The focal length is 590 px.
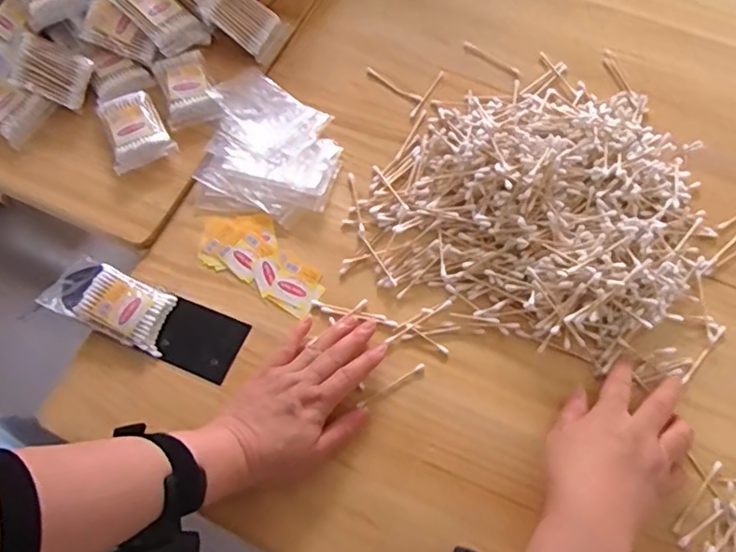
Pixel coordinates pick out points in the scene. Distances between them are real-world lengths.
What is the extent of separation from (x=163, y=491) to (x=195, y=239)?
27.1cm

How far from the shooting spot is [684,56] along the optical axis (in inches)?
26.12

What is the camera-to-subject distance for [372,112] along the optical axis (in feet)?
2.10

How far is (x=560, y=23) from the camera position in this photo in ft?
2.21

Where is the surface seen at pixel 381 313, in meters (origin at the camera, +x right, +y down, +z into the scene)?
(0.013, 0.035, 0.551)

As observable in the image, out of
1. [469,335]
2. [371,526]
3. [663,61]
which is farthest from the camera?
[663,61]

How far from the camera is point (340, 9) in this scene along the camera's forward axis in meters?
0.72

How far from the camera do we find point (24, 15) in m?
0.63

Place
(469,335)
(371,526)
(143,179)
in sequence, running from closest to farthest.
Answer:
(371,526), (469,335), (143,179)

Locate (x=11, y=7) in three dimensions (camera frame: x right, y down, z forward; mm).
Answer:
(-388, -292, 641)

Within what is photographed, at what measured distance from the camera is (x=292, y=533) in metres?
0.47

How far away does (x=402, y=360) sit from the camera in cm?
53.2

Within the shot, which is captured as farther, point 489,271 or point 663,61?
point 663,61

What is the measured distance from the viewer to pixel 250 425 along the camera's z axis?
476mm

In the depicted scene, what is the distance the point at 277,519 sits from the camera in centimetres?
47.7

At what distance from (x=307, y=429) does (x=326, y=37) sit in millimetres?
455

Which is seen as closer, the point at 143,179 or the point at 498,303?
the point at 498,303

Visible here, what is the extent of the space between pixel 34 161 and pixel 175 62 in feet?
0.59

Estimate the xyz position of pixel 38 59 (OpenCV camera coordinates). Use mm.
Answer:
(-349, -230, 624)

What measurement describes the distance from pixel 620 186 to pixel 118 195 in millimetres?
493

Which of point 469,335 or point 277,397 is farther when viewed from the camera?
point 469,335

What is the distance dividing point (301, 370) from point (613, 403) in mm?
252

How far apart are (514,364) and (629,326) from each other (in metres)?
0.11
